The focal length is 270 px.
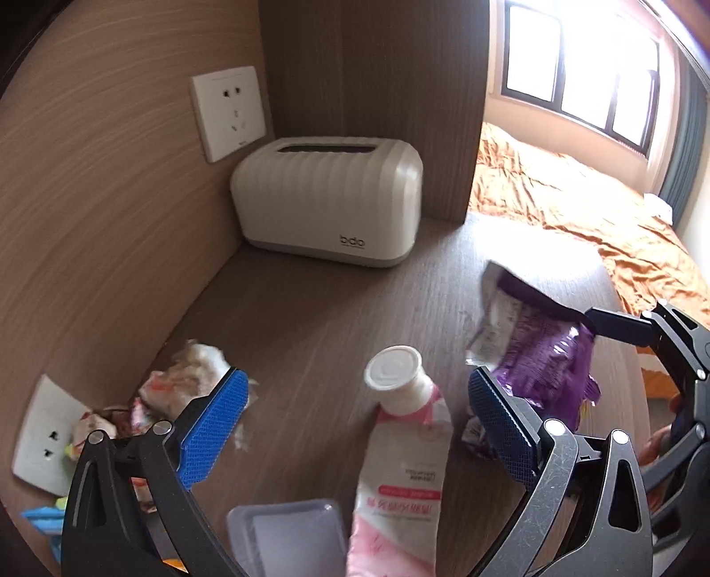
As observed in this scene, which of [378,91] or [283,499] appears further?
[378,91]

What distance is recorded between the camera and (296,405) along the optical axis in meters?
0.161

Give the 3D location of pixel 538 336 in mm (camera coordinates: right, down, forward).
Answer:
(98, 21, 122)

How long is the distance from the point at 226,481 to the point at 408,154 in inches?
10.80

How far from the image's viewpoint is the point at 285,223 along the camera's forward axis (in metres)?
0.227

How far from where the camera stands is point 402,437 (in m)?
0.145

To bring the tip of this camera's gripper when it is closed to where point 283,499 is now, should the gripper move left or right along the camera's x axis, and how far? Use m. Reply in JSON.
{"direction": "left", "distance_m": 0.041}

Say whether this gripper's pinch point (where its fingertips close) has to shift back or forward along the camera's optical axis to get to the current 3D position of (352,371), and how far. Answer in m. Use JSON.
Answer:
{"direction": "forward", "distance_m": 0.047}

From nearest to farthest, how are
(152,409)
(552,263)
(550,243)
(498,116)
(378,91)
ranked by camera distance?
(152,409) < (378,91) < (552,263) < (550,243) < (498,116)

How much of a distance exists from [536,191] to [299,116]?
1.121m

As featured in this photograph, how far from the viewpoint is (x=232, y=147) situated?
21.2 cm

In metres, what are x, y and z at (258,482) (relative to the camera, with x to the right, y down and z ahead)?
(-0.057, 0.109, 0.127)

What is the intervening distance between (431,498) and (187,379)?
0.147 meters

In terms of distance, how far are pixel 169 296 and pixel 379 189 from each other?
0.618ft

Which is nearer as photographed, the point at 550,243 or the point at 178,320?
the point at 178,320

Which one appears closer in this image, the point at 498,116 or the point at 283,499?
the point at 283,499

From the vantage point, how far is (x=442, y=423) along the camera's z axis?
0.148 m

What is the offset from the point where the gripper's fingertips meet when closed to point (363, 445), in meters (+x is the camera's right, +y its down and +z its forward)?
(0.005, 0.052, 0.013)

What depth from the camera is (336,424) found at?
0.153m

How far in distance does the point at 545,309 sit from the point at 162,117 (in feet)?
0.940

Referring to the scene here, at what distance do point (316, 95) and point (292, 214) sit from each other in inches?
5.60

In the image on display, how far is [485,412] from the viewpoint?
0.290 ft

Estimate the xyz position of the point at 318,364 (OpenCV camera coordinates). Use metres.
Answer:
(-0.025, 0.046, 0.181)

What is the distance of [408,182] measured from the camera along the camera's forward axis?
189mm

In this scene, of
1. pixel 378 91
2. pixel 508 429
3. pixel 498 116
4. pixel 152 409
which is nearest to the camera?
pixel 508 429

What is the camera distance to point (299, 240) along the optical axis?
0.776ft

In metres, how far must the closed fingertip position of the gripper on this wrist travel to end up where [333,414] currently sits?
0.048
